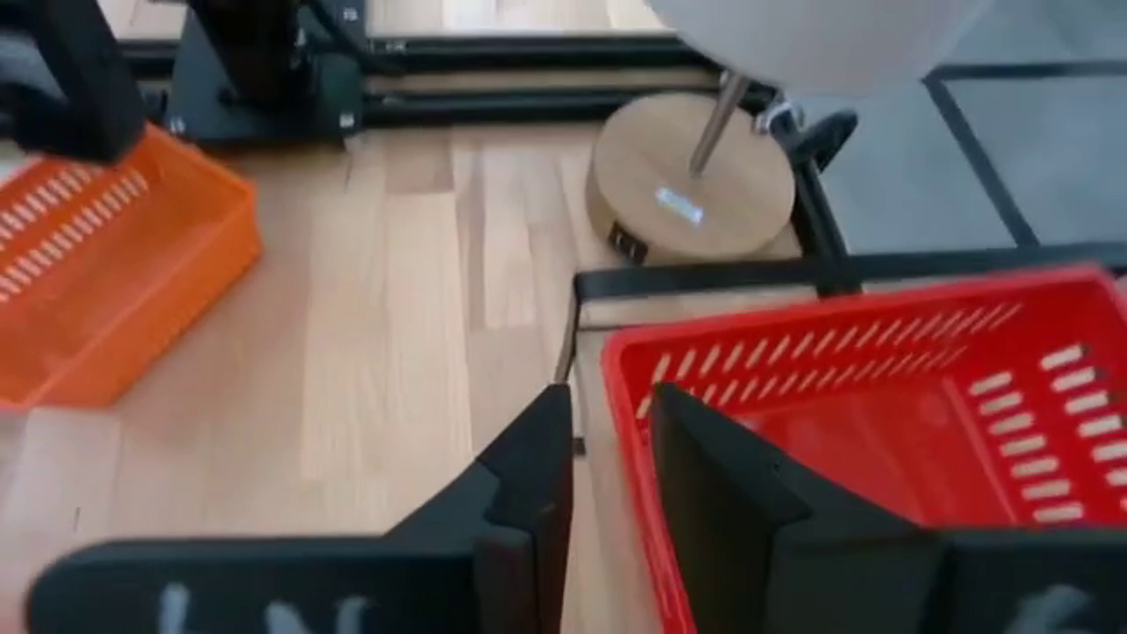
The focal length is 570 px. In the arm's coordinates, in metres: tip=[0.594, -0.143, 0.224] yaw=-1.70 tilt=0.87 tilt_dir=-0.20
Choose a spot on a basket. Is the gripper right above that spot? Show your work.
Basket: at (131, 240)
Going straight down, the gripper lands at: (543, 555)
Gap right in the image ≈ -0.263 m
Gap up in the image ≈ 0.176 m
Image right, in the arm's axes = (cos(yaw), sin(yaw)) = (cos(-1.70), sin(-1.70)) = (-0.129, -0.992)
Image up, in the arm's axes = (-sin(yaw), cos(yaw)) = (0.992, -0.129)
Move = gap right × image right + gap up × image up = -0.263 × (-0.129, -0.992) + 0.176 × (0.992, -0.129) = (0.209, 0.238) m
New position = tip + move = (0.594, -0.143) + (0.209, 0.238) = (0.803, 0.095) m
Length of the move = √(0.209² + 0.238²) = 0.317 m
Lined up (within 0.02 m)? 0.317 ≥ 0.02, so no
